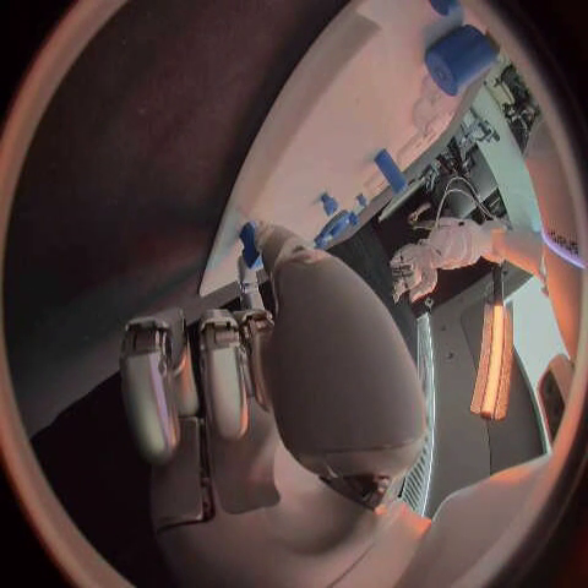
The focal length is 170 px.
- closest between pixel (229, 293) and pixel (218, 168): pixel (218, 168)
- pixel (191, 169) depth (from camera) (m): 0.060
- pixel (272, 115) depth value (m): 0.058
